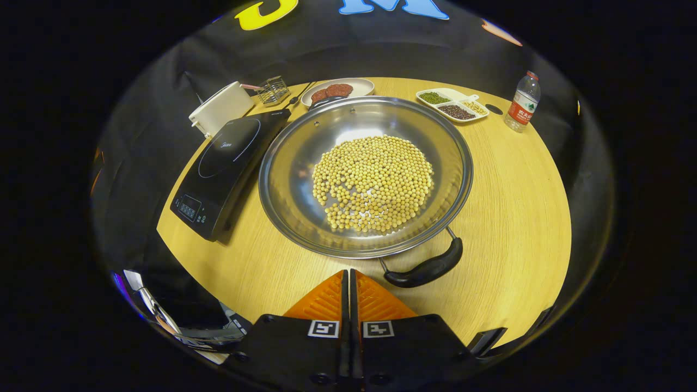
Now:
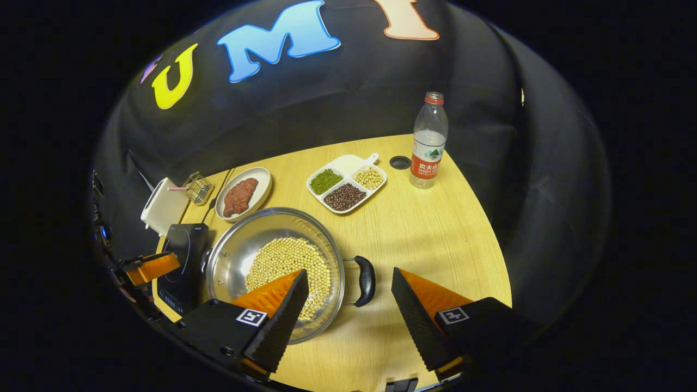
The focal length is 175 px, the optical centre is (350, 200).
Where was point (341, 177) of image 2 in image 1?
[448, 100]
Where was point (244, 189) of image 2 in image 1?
[340, 90]
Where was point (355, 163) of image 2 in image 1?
[459, 96]
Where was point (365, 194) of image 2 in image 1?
[474, 115]
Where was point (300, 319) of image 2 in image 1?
[419, 213]
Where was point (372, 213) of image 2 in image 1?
[481, 131]
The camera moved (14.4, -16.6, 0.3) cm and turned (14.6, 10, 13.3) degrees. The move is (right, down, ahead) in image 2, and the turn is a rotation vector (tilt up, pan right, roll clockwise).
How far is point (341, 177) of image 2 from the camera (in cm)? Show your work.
In image 1: (448, 100)
Lens distortion: too large to triangulate
Depth by eye ≈ 41.1 cm
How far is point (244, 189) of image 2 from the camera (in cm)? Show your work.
In image 1: (340, 90)
Lens distortion: too large to triangulate
Depth by eye ≈ 44.5 cm
